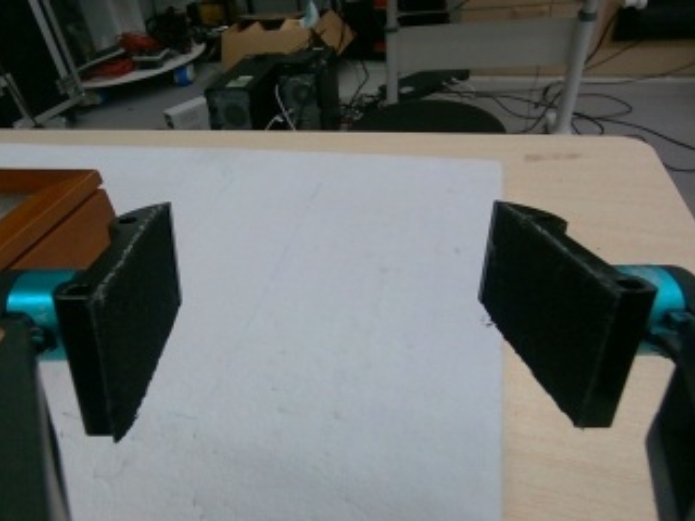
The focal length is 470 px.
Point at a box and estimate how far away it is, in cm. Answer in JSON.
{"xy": [268, 33], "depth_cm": 233.9}
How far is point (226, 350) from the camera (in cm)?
23.4
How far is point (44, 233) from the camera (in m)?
0.240
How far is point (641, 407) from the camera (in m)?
0.190
